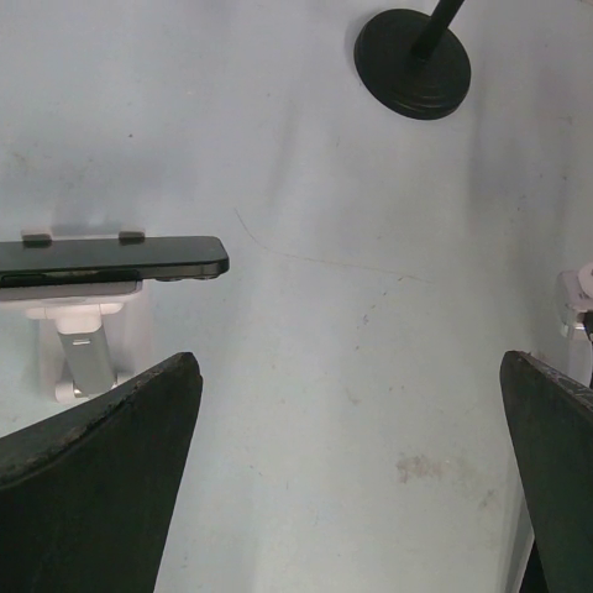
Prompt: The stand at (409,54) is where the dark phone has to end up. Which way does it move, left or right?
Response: Right.

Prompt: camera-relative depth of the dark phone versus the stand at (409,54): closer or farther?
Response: Closer.

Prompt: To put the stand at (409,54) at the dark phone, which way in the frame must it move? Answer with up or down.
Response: Down.

